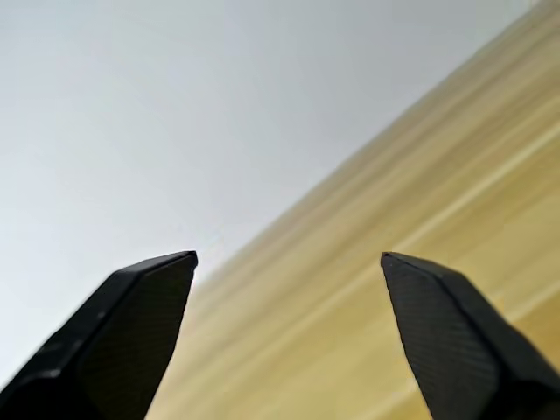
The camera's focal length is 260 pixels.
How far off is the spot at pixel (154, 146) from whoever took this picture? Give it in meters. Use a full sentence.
Relative to the camera, the spot at pixel (154, 146) sits at a depth of 0.501 m.
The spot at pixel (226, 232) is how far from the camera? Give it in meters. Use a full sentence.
Measured from the camera, the spot at pixel (226, 232) is 0.579 m away.
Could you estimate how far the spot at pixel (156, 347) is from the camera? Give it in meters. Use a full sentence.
From the viewpoint of this photo, the spot at pixel (156, 347) is 0.071 m away.
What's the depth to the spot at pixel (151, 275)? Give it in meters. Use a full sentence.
The camera is separated from the spot at pixel (151, 275) by 0.069 m.
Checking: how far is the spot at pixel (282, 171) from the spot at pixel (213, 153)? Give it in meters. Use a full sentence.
A straight line from the spot at pixel (282, 171) to the spot at pixel (213, 153) would be 0.137 m long.
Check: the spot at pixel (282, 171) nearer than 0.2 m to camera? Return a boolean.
False
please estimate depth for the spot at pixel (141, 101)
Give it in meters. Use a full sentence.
The spot at pixel (141, 101) appears at a camera distance of 0.470 m.
